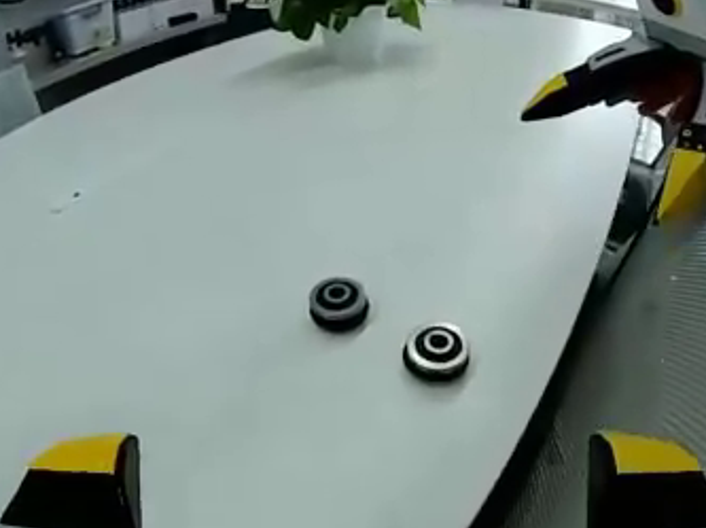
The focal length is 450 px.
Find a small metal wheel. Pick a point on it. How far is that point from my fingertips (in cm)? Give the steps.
Where the fingertips would meet: pixel (399, 447), depth ≈ 11.6 cm
Small metal wheel: pixel (437, 346), depth ≈ 28.8 cm
Forward = object depth − fingertip depth = 28.8 − 11.6 = 17.2 cm
Right of the fingertips ≈ 3.0 cm
Down from the fingertips ≈ 1.4 cm
Distance = √(forward² + right² + down²) = √(17.2² + 3.0² + 1.4²) = 17.5 cm
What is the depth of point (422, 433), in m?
0.253
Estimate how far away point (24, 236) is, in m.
0.430
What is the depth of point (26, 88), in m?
0.864
